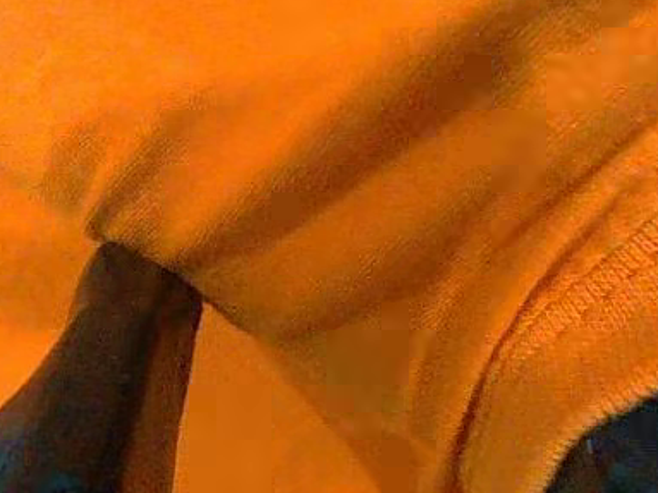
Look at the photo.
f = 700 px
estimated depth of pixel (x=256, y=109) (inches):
2.8
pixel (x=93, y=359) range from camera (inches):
2.6
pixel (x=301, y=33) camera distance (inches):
2.7
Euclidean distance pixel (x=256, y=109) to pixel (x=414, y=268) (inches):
0.9
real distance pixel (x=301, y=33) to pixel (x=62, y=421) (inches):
1.7
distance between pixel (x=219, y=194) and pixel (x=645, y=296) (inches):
1.7
